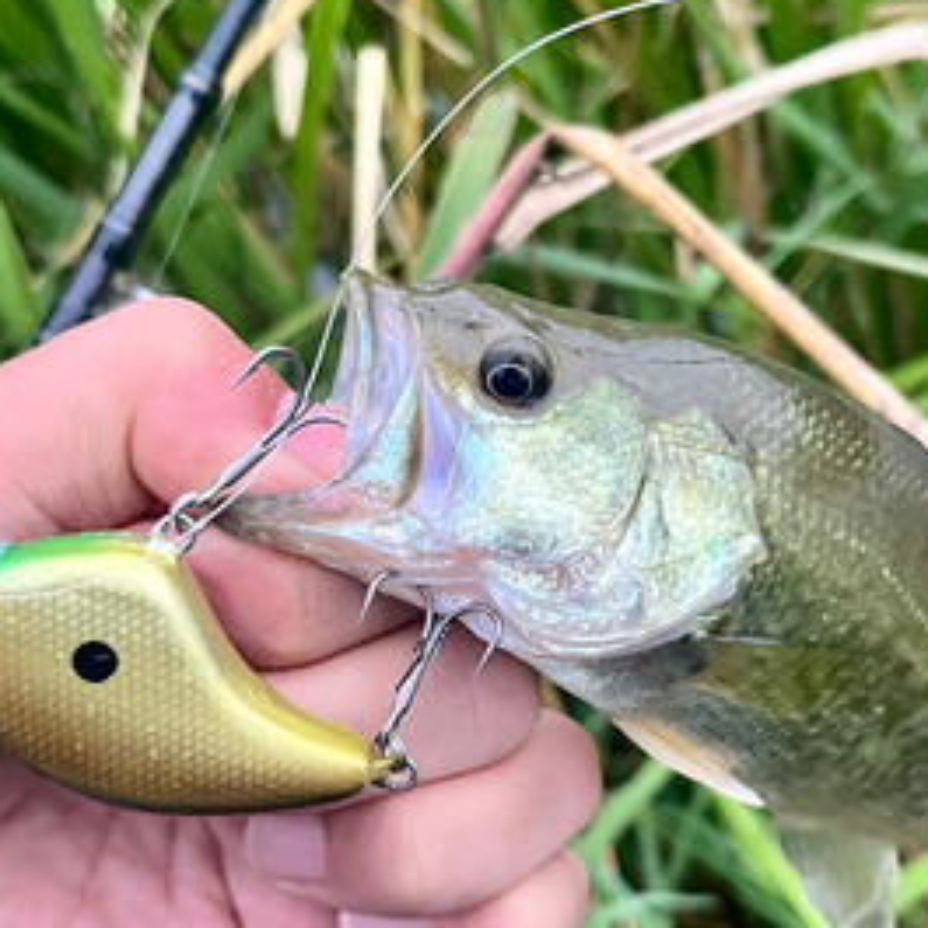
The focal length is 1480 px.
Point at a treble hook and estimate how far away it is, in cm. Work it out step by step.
Pixel: (250, 460)
Endpoints: (173, 544), (302, 362)
Size in the image = √((302 − 173)² + (544 − 362)²) = 223 px
Physical size ≈ 2.5 cm
Distance from the camera = focal length × physical size ÷ size in the image = 1480 × 2.5 ÷ 223 = 16.6 cm
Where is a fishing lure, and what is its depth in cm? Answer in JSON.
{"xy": [110, 656], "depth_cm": 15.0}
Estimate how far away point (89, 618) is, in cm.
15.0
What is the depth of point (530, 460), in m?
0.17
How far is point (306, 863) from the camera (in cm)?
20.3
